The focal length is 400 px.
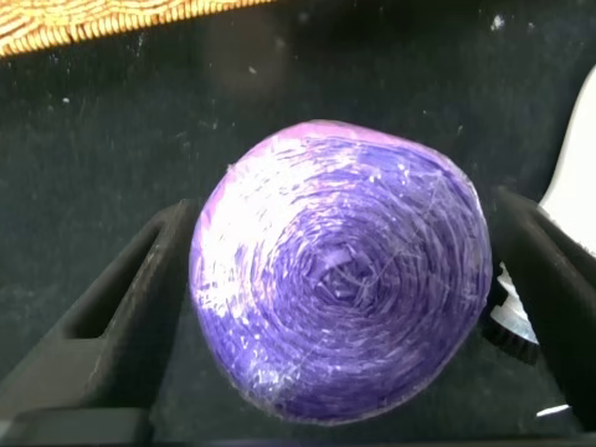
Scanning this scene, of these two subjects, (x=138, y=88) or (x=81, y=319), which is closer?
(x=81, y=319)

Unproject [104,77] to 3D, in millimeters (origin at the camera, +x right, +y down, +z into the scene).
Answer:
(-85, -65, 179)

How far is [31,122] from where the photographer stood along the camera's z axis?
0.181 m

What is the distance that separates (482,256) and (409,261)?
17 millimetres

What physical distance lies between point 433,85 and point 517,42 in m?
0.043

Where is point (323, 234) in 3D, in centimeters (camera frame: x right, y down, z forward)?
(0.5, 0.2, 7.5)

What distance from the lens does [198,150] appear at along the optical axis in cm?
18.4

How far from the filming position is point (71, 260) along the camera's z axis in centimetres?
18.8

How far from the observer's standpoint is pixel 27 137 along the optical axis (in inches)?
7.14

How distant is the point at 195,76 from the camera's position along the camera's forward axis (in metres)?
0.180

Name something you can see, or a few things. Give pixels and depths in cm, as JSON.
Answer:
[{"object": "roll", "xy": [340, 283], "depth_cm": 7.7}]

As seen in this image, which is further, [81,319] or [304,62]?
[304,62]

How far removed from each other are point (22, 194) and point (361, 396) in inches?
7.03

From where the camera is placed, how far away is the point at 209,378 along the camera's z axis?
19.6 cm

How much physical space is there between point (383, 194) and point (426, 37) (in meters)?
0.137

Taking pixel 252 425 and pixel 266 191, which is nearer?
pixel 266 191

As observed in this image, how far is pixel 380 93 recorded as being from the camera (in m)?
0.181

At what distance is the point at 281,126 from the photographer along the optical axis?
183 mm
